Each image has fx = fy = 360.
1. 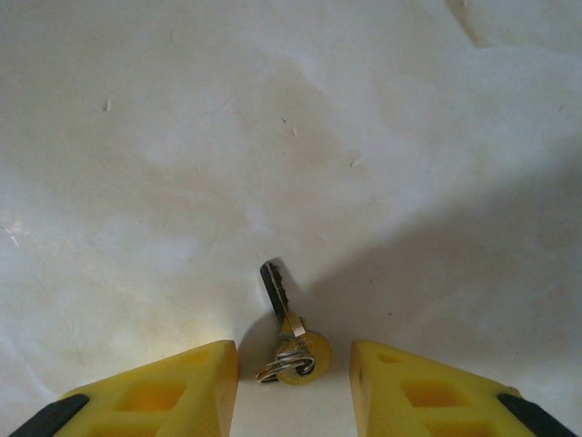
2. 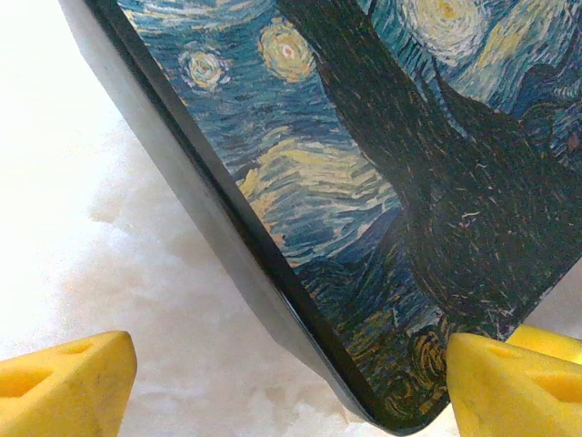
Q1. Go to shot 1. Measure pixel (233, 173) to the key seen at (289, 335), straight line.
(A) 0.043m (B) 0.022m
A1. A

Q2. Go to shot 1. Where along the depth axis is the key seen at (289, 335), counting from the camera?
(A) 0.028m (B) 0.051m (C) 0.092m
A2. C

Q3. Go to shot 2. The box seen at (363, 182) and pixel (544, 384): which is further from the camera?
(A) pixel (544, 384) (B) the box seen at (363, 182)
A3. B

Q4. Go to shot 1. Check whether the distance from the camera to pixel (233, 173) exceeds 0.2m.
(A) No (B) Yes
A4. A

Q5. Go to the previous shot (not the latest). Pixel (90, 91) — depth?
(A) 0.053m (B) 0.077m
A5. B

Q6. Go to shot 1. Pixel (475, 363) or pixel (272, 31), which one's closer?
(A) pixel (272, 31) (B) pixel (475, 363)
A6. A

